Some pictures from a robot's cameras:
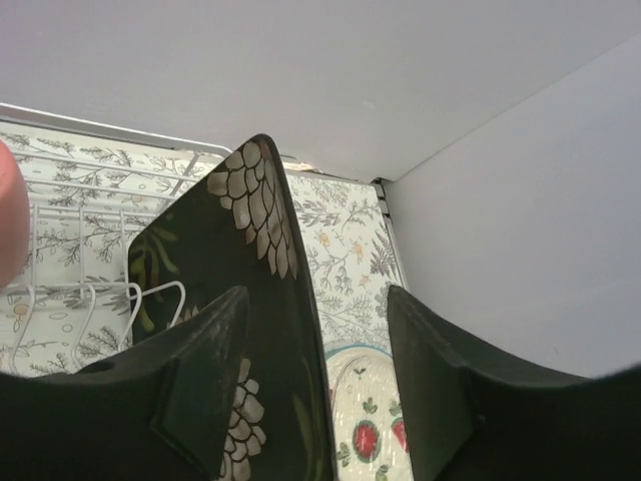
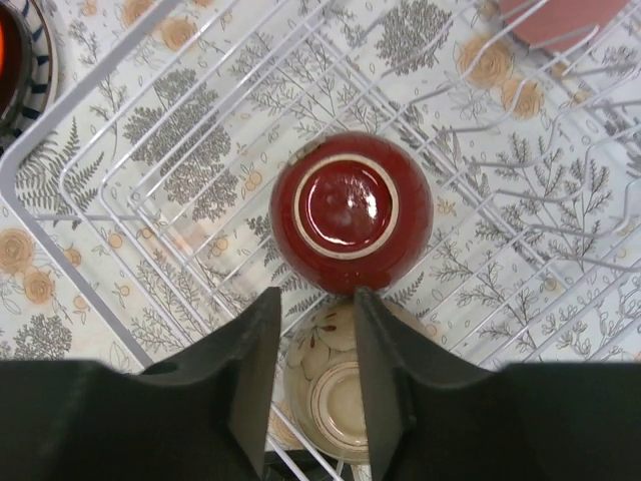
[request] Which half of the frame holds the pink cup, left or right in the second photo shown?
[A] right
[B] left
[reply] A
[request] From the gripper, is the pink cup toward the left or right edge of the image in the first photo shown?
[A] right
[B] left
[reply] B
